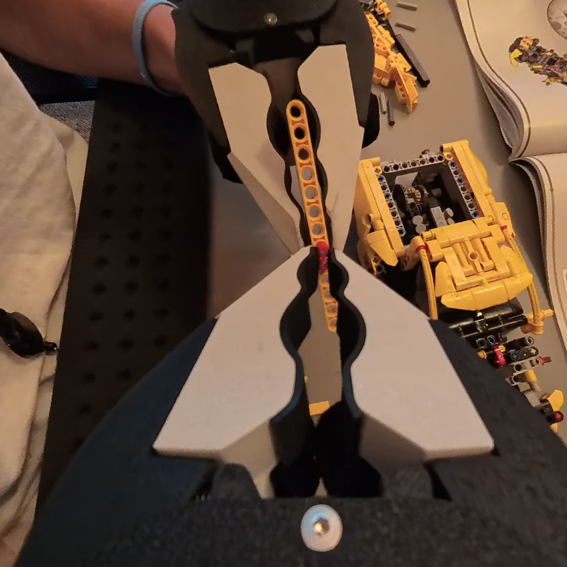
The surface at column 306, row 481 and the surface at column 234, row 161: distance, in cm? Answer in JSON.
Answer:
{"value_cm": 21.8}
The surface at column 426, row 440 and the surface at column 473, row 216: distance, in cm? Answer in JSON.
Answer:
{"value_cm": 25.2}
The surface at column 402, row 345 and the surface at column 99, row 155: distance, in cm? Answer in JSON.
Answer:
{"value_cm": 31.9}
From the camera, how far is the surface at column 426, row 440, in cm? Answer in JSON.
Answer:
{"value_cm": 6.1}
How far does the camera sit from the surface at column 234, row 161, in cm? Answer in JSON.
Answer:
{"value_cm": 16.1}
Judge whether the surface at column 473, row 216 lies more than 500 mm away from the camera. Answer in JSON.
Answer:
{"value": false}
